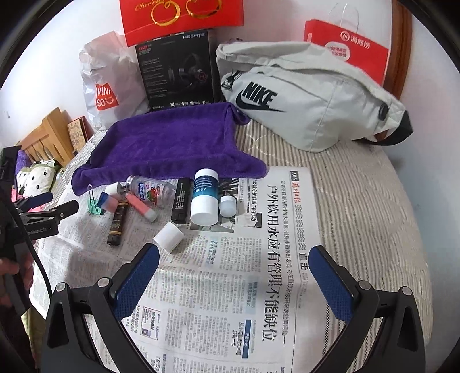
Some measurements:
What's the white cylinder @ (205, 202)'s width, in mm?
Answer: ~33 mm
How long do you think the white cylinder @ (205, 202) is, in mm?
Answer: ~81 mm
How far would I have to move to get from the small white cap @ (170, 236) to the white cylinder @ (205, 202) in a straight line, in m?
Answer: ~0.061 m
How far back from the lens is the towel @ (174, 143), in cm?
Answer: ~34.8 cm
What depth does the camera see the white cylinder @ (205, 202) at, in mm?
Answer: ~219 mm
